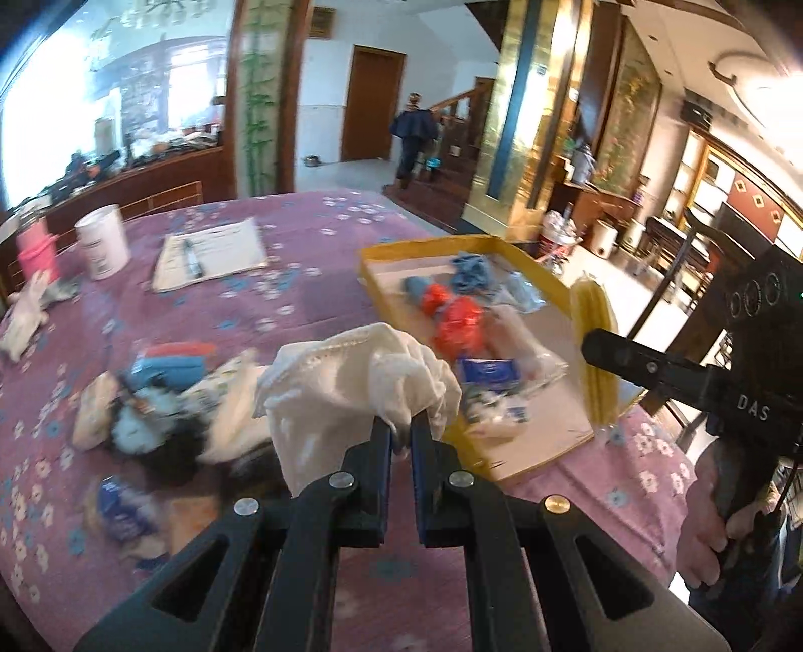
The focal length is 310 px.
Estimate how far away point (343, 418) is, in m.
0.11
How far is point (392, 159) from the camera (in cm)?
453.4
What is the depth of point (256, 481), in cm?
15.7
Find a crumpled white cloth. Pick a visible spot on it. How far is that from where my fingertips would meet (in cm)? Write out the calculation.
Where the fingertips would meet: pixel (399, 419), depth ~ 13.1 cm
Crumpled white cloth: pixel (352, 381), depth ~ 11.8 cm
Forward = object depth - fingertip depth = 11.8 - 13.1 = -1.3 cm
Right of the fingertips ~ -1.8 cm
Down from the fingertips ~ -1.8 cm
Total distance = sqrt(forward**2 + right**2 + down**2) = sqrt((-1.3)**2 + (-1.8)**2 + (-1.8)**2) = 2.9 cm
